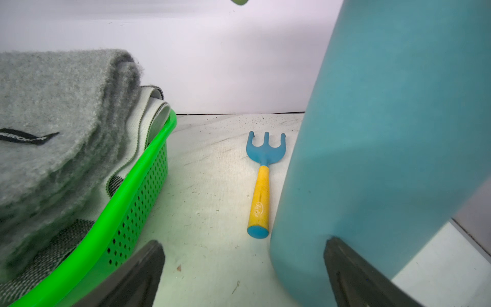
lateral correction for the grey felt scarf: Left.
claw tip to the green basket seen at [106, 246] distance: 10 cm.
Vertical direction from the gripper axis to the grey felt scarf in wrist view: Up.
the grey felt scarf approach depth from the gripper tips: 11 cm.
